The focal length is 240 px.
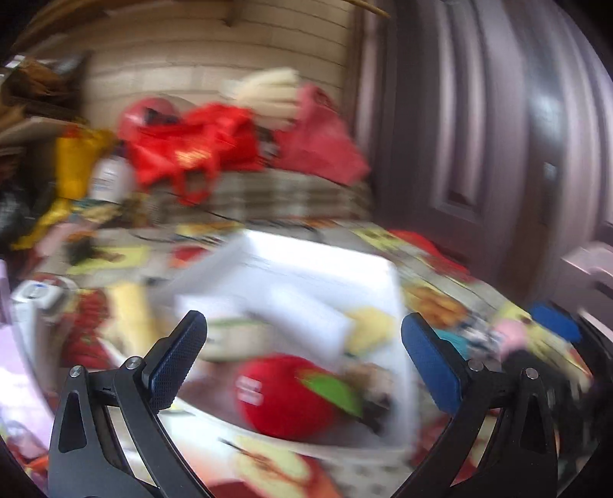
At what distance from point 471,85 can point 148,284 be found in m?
1.053

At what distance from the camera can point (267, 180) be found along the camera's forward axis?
677 millimetres

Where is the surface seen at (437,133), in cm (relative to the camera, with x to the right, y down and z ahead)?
(50.9, -44.6, 71.0)

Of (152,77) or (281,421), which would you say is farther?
(152,77)

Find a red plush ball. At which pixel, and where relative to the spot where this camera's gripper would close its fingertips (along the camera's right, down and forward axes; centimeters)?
(286, 395), offset (-0.9, 4.7, -1.5)

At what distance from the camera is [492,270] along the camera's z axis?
55.7 centimetres

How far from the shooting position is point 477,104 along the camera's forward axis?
0.519 m

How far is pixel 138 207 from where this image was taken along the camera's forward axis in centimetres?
60.0

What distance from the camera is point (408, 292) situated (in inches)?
13.96

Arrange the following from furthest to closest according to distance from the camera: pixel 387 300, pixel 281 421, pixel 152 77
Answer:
pixel 152 77 > pixel 387 300 > pixel 281 421

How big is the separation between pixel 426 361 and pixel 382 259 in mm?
290

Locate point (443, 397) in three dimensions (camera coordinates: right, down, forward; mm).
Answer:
(50, 52, 61)

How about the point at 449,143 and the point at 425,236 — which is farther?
the point at 425,236

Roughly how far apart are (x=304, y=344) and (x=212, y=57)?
1105 mm

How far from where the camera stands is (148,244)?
41.0 cm

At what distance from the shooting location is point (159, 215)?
59.4cm

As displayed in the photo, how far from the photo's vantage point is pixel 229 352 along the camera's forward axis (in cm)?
14.0

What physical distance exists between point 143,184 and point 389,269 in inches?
25.50
